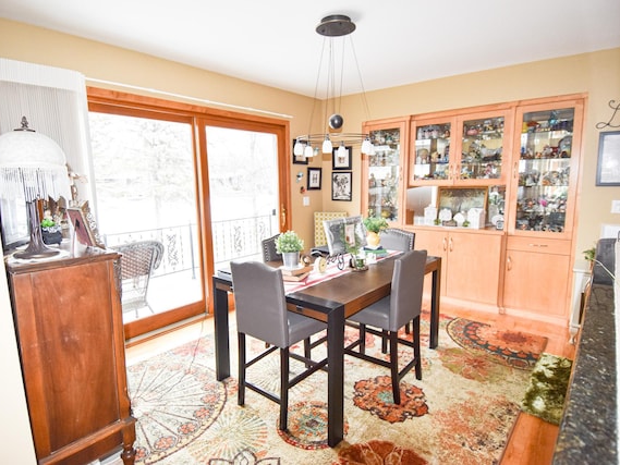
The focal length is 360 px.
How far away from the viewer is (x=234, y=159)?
404 centimetres

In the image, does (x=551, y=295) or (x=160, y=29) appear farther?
(x=551, y=295)

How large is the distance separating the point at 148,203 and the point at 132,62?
1.23 m

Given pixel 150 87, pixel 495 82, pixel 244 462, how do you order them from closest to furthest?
pixel 244 462
pixel 150 87
pixel 495 82

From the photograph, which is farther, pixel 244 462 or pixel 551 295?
pixel 551 295

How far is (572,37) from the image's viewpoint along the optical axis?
9.68ft

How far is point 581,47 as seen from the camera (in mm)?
3170

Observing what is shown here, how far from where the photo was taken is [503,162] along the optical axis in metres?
3.82

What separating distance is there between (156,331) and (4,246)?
177 cm

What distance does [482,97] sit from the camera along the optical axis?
3833 mm

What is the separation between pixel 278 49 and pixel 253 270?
204 cm

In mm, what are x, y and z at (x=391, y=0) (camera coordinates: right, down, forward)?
(506, -1447, 2258)

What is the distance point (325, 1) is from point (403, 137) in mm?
2351

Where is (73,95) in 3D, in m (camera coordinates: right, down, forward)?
(-1.74, -1.01, 2.57)

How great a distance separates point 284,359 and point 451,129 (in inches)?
128

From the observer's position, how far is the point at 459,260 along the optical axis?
4.04 metres

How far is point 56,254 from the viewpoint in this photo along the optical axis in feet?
5.58

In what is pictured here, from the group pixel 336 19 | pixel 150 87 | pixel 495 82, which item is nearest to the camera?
pixel 336 19

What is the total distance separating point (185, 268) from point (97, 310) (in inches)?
108

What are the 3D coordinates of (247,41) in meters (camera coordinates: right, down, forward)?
(-0.50, -1.53, 2.86)

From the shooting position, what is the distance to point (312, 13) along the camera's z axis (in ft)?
7.89

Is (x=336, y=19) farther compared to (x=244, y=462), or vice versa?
(x=336, y=19)

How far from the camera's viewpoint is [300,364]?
2841 mm
